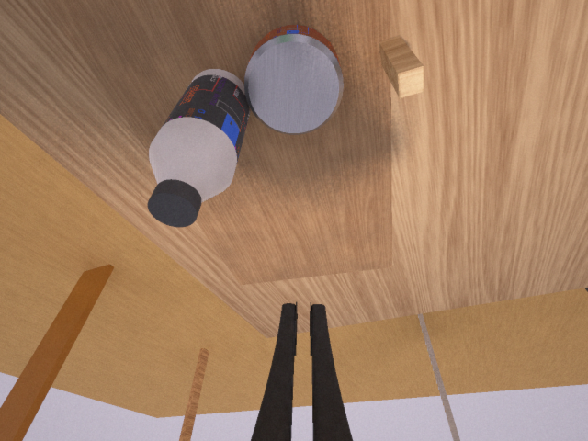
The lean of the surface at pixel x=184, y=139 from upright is 30 deg.
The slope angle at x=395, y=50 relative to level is 90 deg.
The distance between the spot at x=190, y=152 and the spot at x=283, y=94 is 10.5 cm.
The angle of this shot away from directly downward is 46 deg.
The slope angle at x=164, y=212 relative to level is 0 deg.
